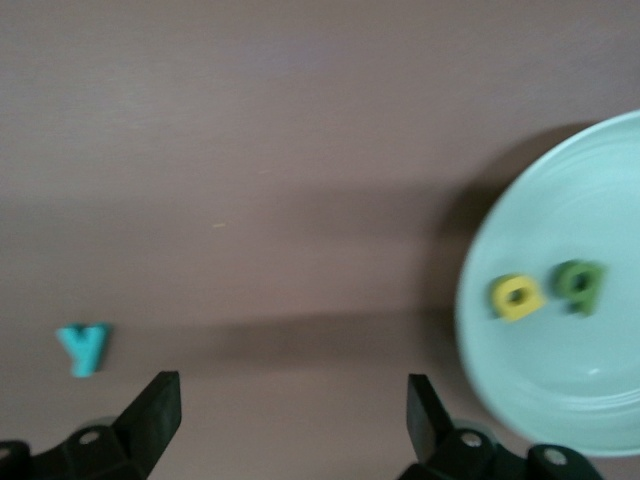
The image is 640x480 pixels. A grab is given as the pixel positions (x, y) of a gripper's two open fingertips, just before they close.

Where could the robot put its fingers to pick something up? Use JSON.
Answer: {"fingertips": [[79, 296], [93, 393]]}

